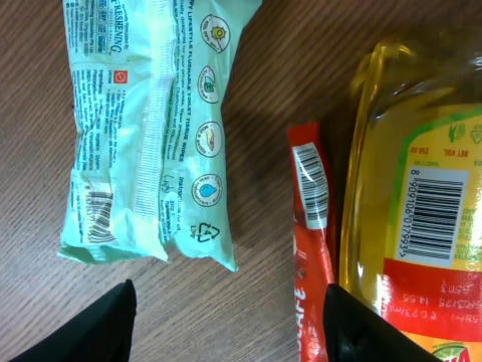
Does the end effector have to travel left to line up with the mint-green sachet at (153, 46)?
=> Yes.
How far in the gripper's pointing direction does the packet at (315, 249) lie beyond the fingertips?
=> About 1.6 inches.
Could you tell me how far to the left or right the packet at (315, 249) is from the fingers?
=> 1.4 inches right.
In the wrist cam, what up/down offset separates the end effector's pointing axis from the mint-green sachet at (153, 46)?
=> 2.6 inches up.
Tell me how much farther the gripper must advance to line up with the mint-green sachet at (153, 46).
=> About 2.3 inches.
